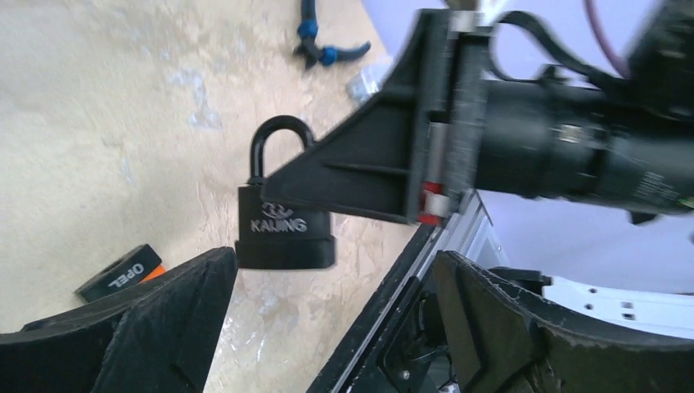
Projected onto the approach axis, the distance from the fingertips to the black padlock at pixel (285,234) comes to 3.3 cm.
Relative to the end effector, the black padlock at pixel (285,234) falls on the left.
